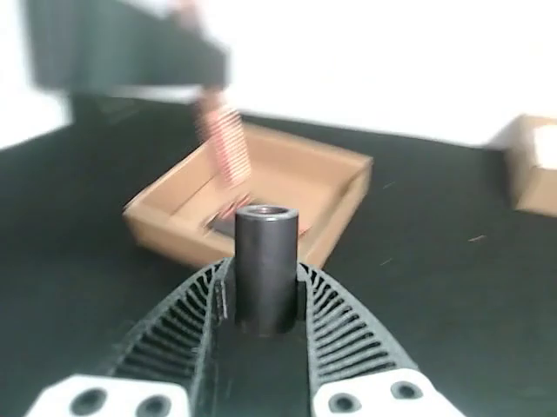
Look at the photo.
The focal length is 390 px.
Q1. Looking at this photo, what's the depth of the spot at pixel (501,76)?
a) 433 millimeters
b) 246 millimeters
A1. a

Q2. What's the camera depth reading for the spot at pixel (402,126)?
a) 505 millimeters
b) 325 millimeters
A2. a

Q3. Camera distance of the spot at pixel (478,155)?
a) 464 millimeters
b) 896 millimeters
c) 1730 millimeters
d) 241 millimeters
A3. a

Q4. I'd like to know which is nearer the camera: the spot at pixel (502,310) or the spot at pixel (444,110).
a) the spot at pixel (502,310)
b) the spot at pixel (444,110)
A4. a

